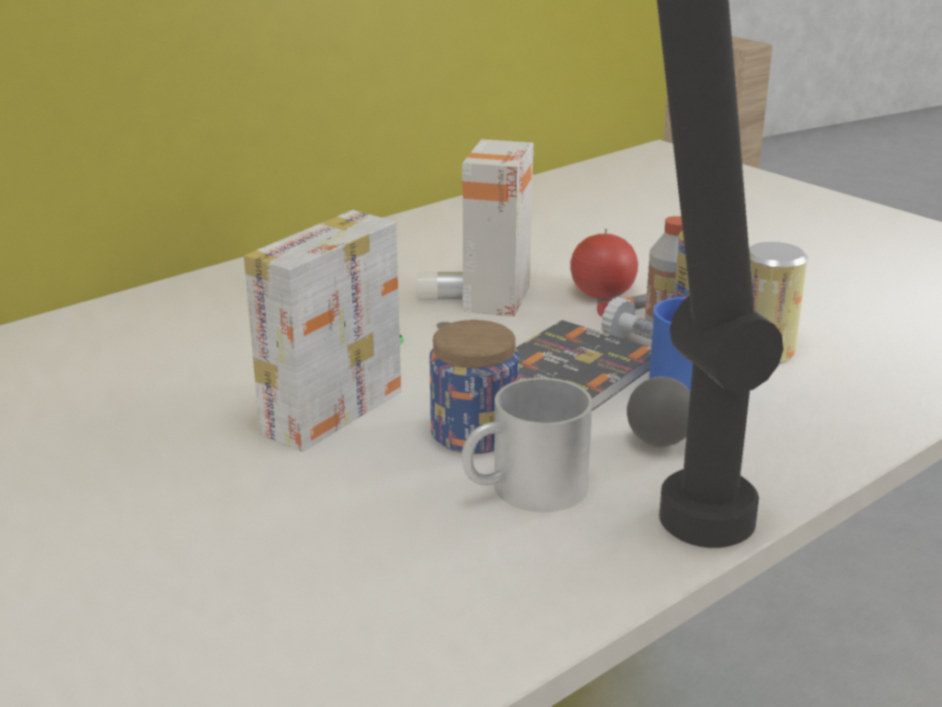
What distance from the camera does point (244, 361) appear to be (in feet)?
4.441

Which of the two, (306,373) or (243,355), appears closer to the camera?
(306,373)

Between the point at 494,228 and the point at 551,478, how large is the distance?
427mm

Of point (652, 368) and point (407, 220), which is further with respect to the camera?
point (407, 220)

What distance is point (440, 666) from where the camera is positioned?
906 mm

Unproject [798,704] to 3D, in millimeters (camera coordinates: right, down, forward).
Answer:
(517, 555, 1934)

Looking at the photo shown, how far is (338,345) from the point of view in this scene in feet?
3.871

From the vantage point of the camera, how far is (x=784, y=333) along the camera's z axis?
132.6 centimetres

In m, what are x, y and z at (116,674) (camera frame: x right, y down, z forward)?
(-0.260, 0.235, 0.899)

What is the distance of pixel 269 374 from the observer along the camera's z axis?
3.820ft

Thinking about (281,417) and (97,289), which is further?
(97,289)

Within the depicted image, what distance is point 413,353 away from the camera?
137.2cm

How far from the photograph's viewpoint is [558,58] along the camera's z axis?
188.4 centimetres

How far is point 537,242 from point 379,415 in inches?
20.27

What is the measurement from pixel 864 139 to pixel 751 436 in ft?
12.465

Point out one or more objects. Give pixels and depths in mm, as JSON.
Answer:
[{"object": "jar", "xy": [468, 379], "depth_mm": 1134}, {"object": "box", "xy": [324, 327], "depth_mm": 1156}]

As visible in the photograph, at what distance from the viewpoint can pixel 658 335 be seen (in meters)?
1.260

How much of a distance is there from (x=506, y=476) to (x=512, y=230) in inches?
16.00
